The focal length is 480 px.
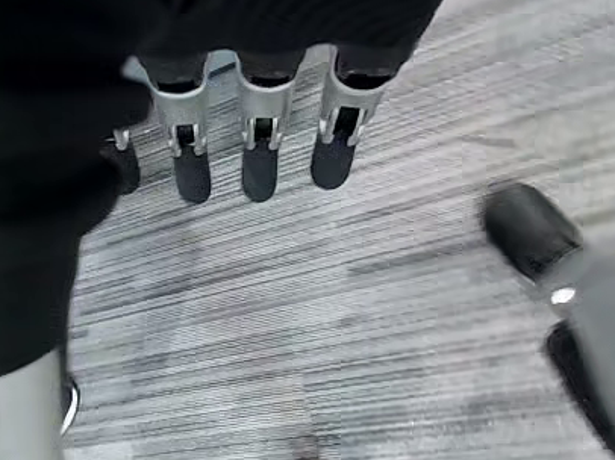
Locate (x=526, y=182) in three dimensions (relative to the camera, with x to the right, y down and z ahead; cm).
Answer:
(24.3, -4.9, 61.9)

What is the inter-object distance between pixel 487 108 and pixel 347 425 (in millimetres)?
416

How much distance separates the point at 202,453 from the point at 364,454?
212 mm

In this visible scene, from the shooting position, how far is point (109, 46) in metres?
0.062

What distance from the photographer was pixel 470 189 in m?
0.628

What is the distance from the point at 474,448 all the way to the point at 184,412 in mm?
360

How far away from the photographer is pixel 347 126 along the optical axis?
165mm

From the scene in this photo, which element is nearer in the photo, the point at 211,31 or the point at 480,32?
the point at 211,31

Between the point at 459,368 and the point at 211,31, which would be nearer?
the point at 211,31

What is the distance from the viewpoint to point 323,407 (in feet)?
1.939

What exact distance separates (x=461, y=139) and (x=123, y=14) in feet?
2.046

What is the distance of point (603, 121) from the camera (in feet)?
2.037

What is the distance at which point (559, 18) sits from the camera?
26.11 inches

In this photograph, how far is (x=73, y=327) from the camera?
69.6cm

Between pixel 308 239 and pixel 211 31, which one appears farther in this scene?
pixel 308 239

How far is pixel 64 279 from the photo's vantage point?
6.7 centimetres

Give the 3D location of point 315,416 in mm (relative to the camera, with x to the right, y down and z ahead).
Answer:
(12, 235, 589)

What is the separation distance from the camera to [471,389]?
0.571m

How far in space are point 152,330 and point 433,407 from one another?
387mm

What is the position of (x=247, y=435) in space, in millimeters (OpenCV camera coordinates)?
(-76, 268, 596)

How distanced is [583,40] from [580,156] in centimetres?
13.9
